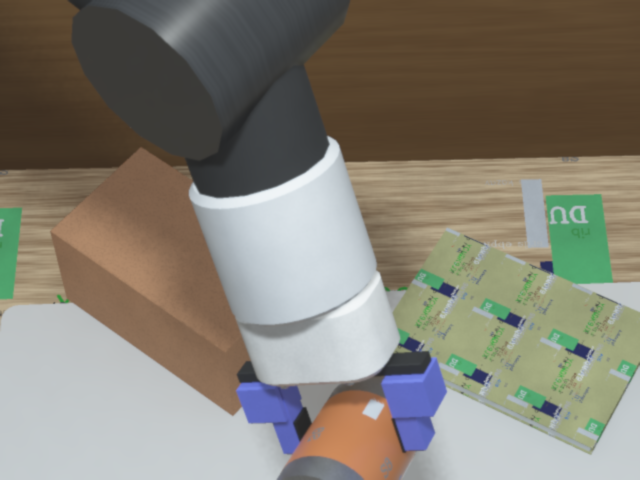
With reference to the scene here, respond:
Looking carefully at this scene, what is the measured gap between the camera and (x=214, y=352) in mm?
1187

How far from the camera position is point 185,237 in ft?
4.03

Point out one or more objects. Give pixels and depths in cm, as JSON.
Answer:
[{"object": "bottle", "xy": [350, 439], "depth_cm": 81.5}]

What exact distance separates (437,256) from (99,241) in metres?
0.25

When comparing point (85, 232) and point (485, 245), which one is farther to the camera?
point (485, 245)

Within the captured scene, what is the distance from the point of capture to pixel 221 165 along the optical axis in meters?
0.76

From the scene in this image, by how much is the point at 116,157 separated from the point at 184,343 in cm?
48.6

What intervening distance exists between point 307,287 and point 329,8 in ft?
0.40

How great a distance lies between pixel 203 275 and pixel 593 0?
482 millimetres

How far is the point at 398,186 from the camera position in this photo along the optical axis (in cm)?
136.3

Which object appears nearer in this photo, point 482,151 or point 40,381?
point 40,381

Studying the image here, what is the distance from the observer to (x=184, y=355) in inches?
48.31

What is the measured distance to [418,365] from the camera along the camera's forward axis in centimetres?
80.4

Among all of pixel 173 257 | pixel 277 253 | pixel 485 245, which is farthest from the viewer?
pixel 485 245

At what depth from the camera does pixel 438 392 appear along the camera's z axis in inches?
32.17

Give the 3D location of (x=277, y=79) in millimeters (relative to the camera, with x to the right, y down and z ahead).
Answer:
(-18, -68, 746)

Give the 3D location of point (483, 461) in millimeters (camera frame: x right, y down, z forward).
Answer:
(113, 153, 1222)

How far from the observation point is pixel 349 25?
59.81 inches
